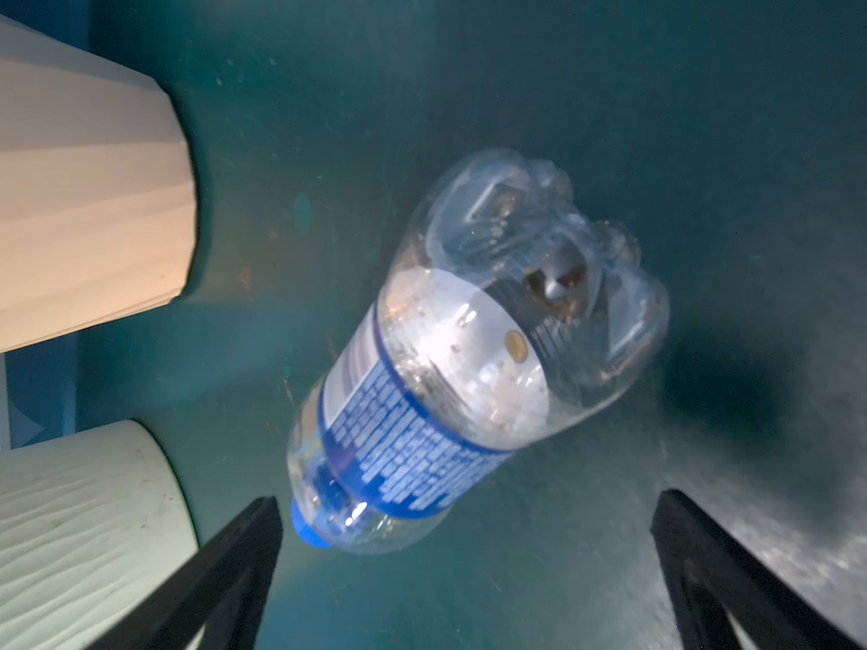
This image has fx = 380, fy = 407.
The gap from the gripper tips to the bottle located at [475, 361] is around 4.0 centimetres.
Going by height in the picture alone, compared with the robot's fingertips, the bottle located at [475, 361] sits higher.
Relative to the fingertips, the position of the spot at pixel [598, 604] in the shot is lower.
